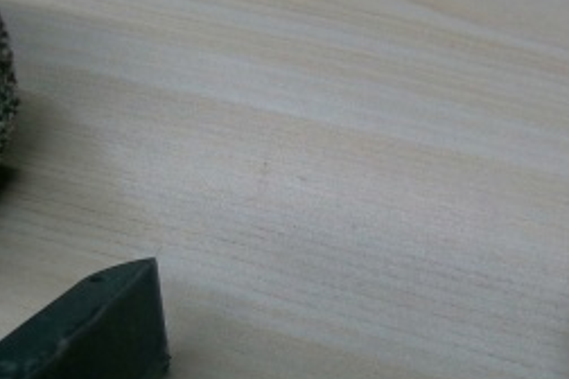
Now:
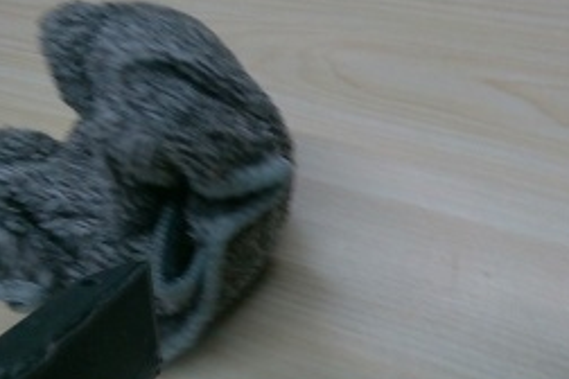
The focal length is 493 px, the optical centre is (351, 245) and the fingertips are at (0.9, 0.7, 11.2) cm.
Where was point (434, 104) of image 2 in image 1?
out of view
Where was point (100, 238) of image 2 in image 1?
out of view
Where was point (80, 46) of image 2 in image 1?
out of view
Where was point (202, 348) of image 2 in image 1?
out of view
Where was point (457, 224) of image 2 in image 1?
[271, 120]
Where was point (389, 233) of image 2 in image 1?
[182, 134]
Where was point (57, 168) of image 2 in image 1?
out of view
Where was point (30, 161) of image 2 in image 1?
out of view
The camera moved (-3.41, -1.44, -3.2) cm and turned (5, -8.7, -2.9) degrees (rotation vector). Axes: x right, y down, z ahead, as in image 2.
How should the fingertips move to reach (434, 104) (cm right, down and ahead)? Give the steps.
Match in image 1: out of view, so can't triangulate
Estimated depth ≈ 19.3 cm
Right of the camera = (x − centre x) × depth ÷ focal length = (434 − 351) × 19.3 ÷ 493 = 3.2 cm
Down from the camera = (y − centre y) × depth ÷ focal length = (104 − 245) × 19.3 ÷ 493 = -5.5 cm
From the fingertips = (right, down, depth) − fingertips = (3.2, -5.5, 19.3) − (0.9, 0.7, 11.2) = (2.3, -6.2, 8.1) cm
Would closing now pinch that exact spot? no
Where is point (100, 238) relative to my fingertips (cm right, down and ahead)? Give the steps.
Match in image 1: out of view, so can't triangulate
Estimated depth ≈ 12.1 cm
Right of the camera = (x − centre x) × depth ÷ focal length = (100 − 351) × 12.1 ÷ 493 = -6.2 cm
Down from the camera = (y − centre y) × depth ÷ focal length = (238 − 245) × 12.1 ÷ 493 = -0.2 cm
From the fingertips = (right, down, depth) − fingertips = (-6.2, -0.2, 12.1) − (0.9, 0.7, 11.2) = (-7.1, -0.9, 0.9) cm
Would closing now pinch that exact spot? no
